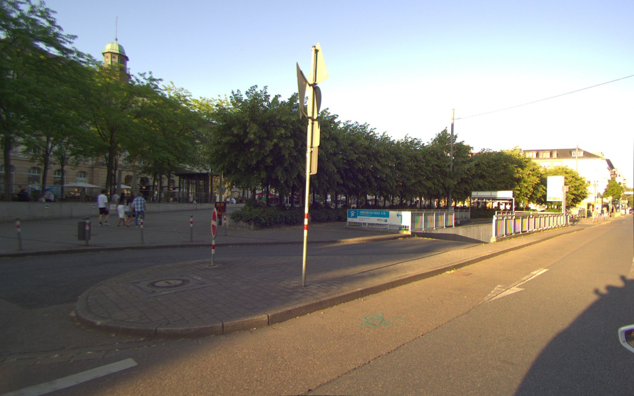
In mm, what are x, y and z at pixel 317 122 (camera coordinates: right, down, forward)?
(-35, -1294, 5600)

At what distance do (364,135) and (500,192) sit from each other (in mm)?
14552

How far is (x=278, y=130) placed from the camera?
1602cm

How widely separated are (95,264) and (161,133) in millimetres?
26727

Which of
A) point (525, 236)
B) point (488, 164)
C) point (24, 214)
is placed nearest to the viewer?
point (525, 236)

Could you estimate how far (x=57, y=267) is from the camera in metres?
7.36

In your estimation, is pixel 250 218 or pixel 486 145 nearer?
pixel 250 218

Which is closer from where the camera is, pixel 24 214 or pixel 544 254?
pixel 544 254

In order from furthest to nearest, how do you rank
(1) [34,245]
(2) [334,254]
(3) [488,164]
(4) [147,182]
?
(4) [147,182], (3) [488,164], (1) [34,245], (2) [334,254]

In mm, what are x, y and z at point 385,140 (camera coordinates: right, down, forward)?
(5814, -5045, 28623)

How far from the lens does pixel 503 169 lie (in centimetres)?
3710

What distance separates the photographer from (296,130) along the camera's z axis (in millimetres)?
17891

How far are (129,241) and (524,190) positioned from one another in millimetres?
41751

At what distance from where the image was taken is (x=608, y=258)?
9906 mm

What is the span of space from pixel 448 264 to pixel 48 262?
392 inches

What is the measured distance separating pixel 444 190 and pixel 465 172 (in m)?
2.89

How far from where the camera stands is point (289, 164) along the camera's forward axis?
17378mm

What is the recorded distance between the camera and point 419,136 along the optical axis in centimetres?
3222

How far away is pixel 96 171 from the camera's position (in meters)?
60.3

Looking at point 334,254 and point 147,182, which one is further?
point 147,182

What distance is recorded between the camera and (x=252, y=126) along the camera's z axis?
49.1ft

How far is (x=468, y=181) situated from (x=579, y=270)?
27.3 m

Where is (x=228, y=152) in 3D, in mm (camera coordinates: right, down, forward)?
(-4428, -2246, 15911)
